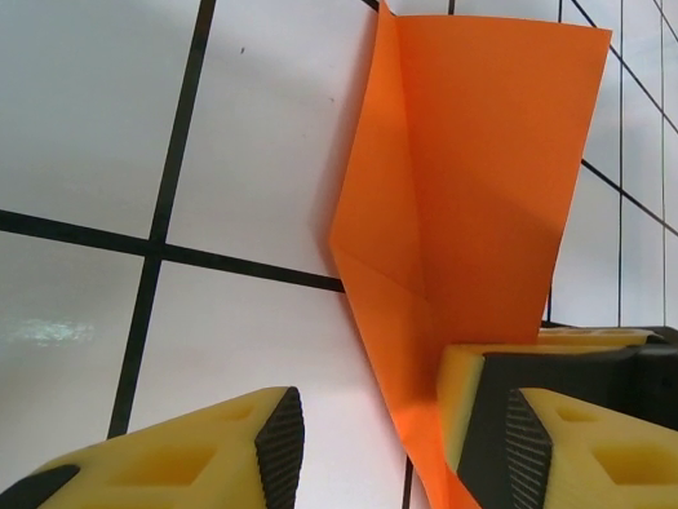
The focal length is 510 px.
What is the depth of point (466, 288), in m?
0.17
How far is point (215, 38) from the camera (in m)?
0.14
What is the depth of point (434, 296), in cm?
17.9
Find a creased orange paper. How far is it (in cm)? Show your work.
Pixel: (450, 218)
Opposite edges: (403, 443), (496, 18)
Span in the image = √((496 − 403)² + (443 − 18)²) = 435 px
Real span ≈ 14.3 cm
Depth = focal length × real span / span in the image = 510 × 14.3 / 435 = 16.8 cm
